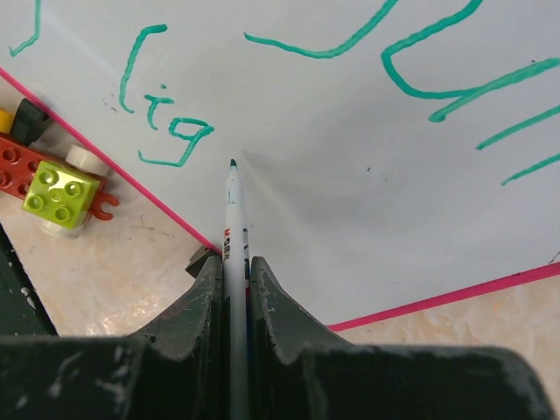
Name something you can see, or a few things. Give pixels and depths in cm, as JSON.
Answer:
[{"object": "white marker", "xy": [234, 227], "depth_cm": 14.6}]

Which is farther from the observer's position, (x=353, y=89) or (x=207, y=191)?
(x=207, y=191)

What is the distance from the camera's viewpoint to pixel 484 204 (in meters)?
0.158

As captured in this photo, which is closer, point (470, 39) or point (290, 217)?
point (470, 39)

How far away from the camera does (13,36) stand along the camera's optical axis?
19.5cm

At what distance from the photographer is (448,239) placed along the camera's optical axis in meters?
0.176

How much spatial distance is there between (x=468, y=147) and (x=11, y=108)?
274 millimetres

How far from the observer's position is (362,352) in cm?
3.4

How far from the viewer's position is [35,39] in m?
0.191

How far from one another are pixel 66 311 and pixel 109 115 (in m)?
0.155

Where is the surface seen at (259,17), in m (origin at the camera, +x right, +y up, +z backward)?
(-0.008, 0.072, -0.142)

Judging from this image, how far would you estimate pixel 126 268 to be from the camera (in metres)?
0.272

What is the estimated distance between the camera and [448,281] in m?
0.193

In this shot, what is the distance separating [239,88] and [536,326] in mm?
336

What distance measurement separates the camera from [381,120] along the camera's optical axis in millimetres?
151

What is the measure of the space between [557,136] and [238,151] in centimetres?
12.7

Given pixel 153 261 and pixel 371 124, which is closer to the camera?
pixel 371 124

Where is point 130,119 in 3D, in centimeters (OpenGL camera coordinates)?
(-8.3, 5.0, -20.4)
